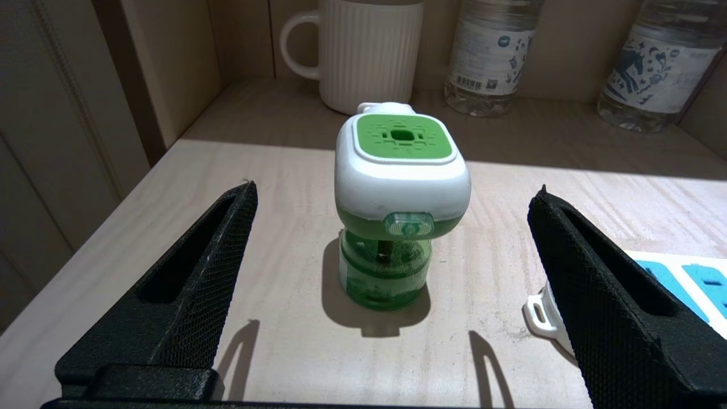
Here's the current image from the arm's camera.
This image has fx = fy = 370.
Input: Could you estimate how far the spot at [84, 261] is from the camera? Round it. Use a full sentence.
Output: From where the picture was taken, the spot at [84, 261] is about 19 cm away.
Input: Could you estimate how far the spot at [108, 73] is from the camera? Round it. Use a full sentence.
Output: From where the picture was taken, the spot at [108, 73] is about 46 cm away.
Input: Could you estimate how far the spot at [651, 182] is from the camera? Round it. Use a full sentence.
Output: From where the picture was taken, the spot at [651, 182] is about 29 cm away.
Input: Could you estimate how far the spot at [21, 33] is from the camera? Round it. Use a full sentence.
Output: From where the picture was taken, the spot at [21, 33] is about 44 cm away.
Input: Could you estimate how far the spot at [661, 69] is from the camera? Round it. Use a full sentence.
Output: From where the picture was taken, the spot at [661, 69] is about 32 cm away.
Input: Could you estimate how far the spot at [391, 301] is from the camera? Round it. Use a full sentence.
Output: From where the picture was taken, the spot at [391, 301] is about 17 cm away.
